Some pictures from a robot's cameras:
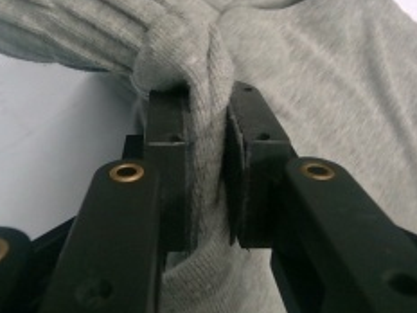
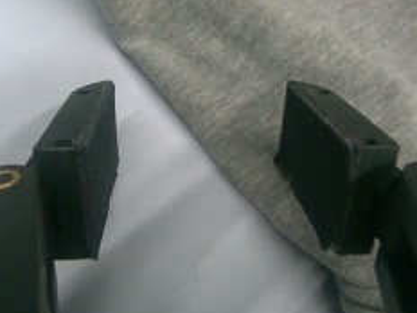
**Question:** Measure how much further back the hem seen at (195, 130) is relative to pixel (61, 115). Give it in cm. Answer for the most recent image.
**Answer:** about 2.4 centimeters

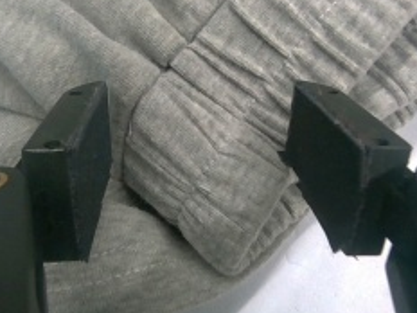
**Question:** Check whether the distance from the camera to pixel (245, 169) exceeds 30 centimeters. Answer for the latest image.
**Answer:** no

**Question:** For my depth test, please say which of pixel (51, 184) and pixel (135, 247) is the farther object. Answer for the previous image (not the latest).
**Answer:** pixel (135, 247)

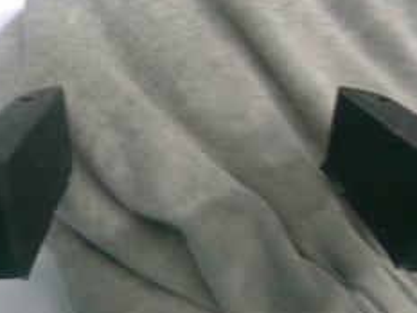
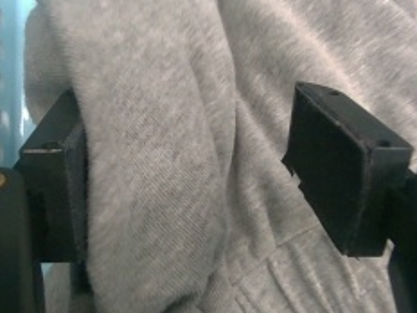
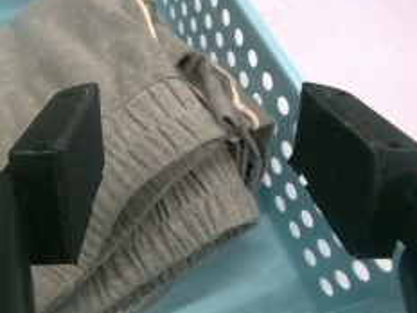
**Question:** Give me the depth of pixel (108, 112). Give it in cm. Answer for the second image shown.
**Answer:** about 8.9 centimeters

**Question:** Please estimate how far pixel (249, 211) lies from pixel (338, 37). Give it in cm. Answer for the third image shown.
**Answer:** about 5.6 centimeters

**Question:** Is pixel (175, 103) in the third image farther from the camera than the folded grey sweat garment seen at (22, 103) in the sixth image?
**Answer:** no

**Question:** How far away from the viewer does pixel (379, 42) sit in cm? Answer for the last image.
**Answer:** about 31.5 centimeters

